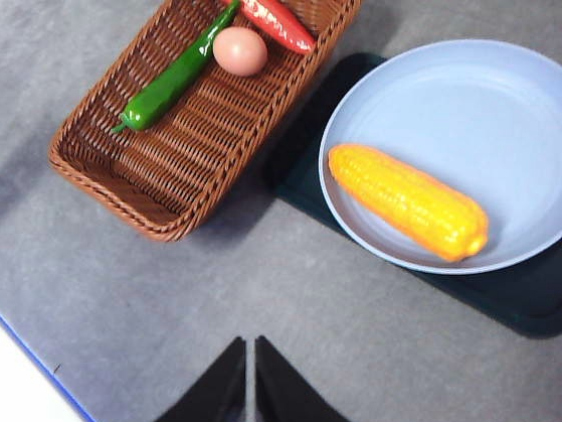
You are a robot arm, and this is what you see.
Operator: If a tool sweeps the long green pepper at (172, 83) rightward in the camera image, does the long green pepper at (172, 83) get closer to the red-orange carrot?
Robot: yes
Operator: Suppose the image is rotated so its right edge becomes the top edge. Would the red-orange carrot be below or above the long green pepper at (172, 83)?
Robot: above
